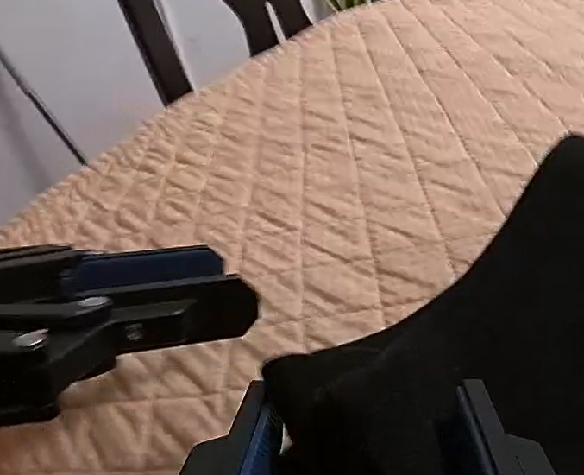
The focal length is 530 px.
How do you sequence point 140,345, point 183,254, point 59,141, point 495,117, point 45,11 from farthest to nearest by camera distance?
point 59,141
point 45,11
point 495,117
point 183,254
point 140,345

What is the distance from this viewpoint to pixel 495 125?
285 millimetres

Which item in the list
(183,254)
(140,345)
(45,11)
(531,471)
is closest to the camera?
(531,471)

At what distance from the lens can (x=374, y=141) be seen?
0.305 metres

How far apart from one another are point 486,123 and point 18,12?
131.0 cm

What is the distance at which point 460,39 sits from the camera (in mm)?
417

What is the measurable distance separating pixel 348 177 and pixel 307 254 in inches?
2.52

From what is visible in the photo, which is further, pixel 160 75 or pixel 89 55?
pixel 89 55

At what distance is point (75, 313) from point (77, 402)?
3.94 inches

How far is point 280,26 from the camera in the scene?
73.0cm

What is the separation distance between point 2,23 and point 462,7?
117.0cm

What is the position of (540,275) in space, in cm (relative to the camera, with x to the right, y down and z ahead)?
(7.9, 1.2, 15.6)

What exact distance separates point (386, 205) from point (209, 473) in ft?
0.607

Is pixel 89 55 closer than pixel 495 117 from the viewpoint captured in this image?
No

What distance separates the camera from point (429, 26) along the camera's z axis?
46.3 cm

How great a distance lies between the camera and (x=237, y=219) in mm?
278

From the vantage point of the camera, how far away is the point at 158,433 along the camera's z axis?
178mm

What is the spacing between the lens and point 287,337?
7.86 inches

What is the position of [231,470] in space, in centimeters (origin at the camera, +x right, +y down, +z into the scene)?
(-1.1, 4.0, 8.5)

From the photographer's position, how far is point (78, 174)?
0.400 meters

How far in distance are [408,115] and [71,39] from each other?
1.257 metres

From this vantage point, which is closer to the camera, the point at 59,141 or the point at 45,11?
the point at 45,11

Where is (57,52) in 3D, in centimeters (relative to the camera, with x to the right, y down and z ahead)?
(-63.9, -49.3, 126.5)
